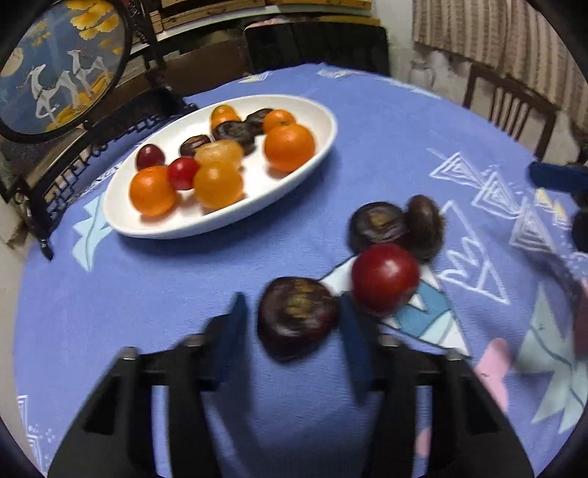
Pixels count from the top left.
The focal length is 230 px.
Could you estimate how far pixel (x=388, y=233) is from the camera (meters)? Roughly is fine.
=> Approximately 0.13 m.
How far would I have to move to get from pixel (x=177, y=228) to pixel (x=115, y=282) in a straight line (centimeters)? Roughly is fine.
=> Looks like 9 cm.
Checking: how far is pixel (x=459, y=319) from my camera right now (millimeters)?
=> Roughly 106 mm from the viewpoint.
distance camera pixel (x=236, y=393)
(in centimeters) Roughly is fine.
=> Looks like 10 cm.
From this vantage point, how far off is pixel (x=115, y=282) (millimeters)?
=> Maybe 150 mm.
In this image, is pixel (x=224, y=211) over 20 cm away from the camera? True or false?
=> False.
